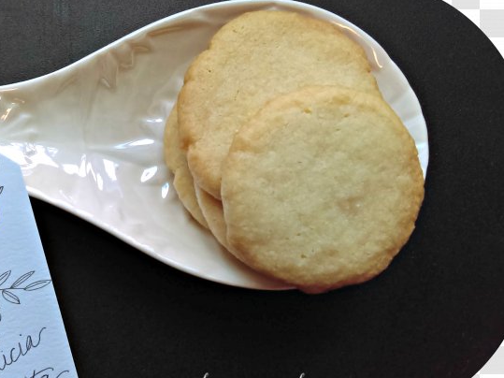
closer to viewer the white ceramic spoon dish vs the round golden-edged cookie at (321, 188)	The round golden-edged cookie.
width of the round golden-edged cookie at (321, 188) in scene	70 mm.
